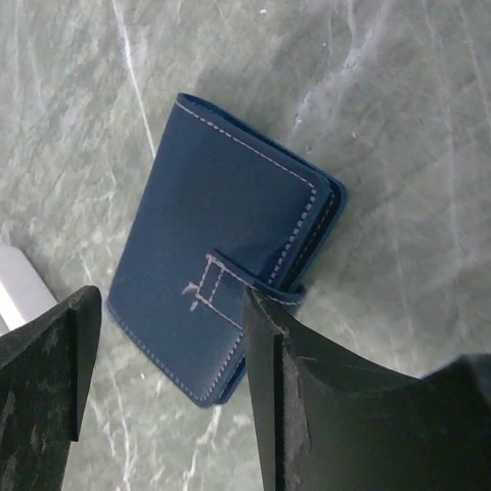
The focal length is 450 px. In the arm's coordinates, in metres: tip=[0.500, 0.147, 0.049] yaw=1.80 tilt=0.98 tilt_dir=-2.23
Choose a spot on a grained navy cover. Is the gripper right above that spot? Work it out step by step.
Grained navy cover: at (241, 207)
Where the gripper would land: (210, 287)
Offset right in the picture ≈ 0.013 m
Offset up in the picture ≈ 0.031 m
Picture right, in the arm's axes = (cos(yaw), sin(yaw)) = (cos(1.80), sin(1.80)) = (-0.227, 0.974)
Picture up, in the arm's axes = (-sin(yaw), cos(yaw)) = (-0.974, -0.227)
Move = offset right * picture right + offset up * picture up = 0.013 * (-0.227, 0.974) + 0.031 * (-0.974, -0.227) = (-0.033, 0.006) m
Goal = tip + move = (0.500, 0.147) + (-0.033, 0.006) = (0.467, 0.153) m
Length of the move = sqrt((-0.033)^2 + 0.006^2) = 0.034 m
Lined up (within 0.02 m)? 0.034 >= 0.02, so no
